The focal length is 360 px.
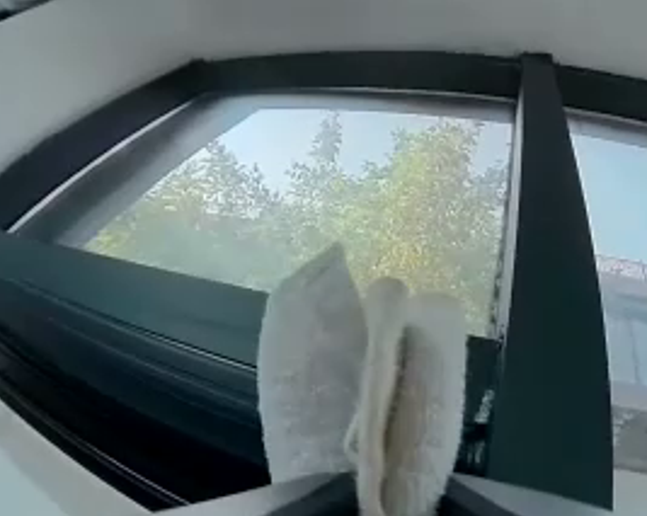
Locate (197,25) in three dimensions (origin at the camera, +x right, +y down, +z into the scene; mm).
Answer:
(-377, -658, 980)

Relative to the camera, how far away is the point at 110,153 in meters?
0.81

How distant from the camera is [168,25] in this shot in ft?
3.00

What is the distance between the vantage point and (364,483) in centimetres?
8.5

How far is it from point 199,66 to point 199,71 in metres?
0.01

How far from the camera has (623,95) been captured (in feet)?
1.92

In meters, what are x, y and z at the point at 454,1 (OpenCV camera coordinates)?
(0.262, -0.584, 0.706)

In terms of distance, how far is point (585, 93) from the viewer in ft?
2.04

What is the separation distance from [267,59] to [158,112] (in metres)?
0.30

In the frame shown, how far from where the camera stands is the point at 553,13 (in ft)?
2.05

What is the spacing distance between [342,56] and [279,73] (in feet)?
0.58

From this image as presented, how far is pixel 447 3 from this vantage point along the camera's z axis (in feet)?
2.35

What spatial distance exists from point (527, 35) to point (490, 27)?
0.08m

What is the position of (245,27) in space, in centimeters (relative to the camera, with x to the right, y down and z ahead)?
(-22.7, -61.7, 93.7)

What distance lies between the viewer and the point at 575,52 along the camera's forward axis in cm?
64.6

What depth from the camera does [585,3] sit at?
0.58m
